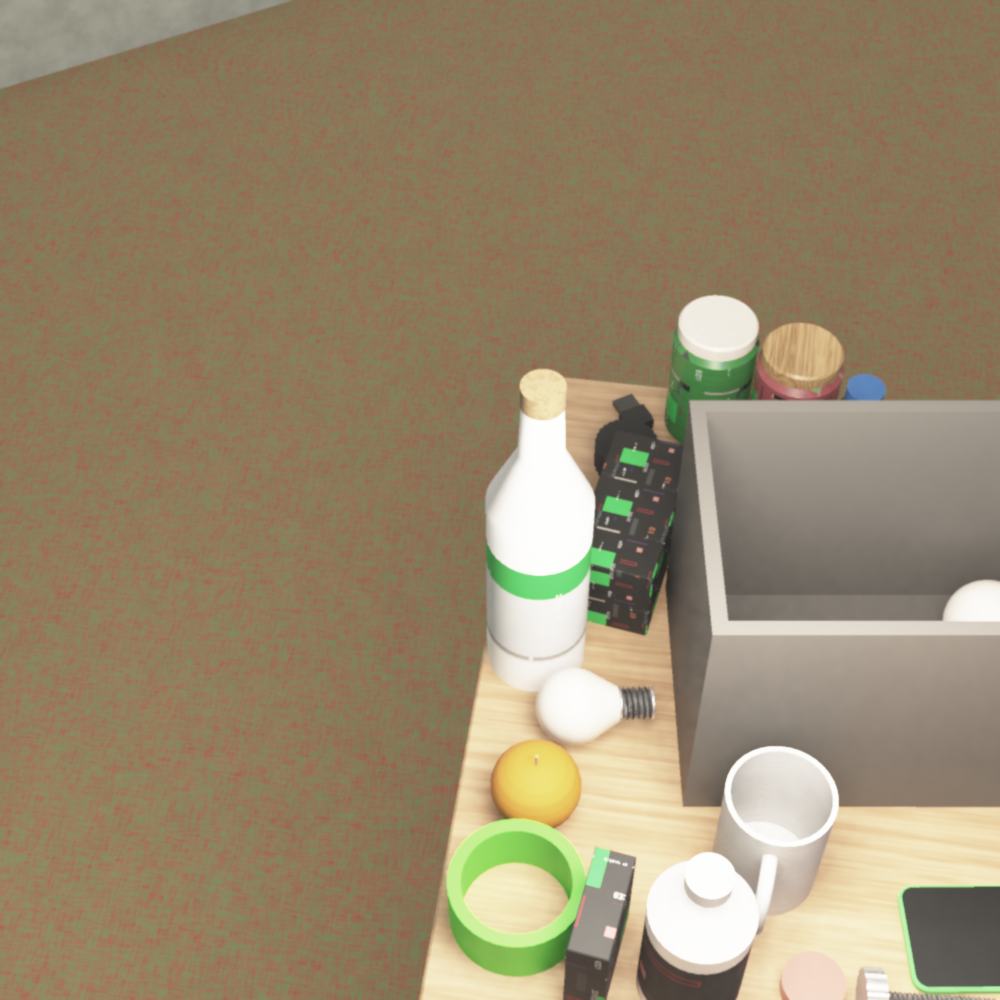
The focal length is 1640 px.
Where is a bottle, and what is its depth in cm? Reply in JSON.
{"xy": [538, 545], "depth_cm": 111.6}
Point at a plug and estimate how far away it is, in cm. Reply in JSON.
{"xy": [633, 410], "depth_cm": 142.7}
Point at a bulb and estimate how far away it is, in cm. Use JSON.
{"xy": [588, 705], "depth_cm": 119.0}
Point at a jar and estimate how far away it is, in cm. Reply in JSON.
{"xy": [710, 357], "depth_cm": 132.3}
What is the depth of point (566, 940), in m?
1.100
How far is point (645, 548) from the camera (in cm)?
125.1
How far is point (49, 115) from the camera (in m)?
3.213
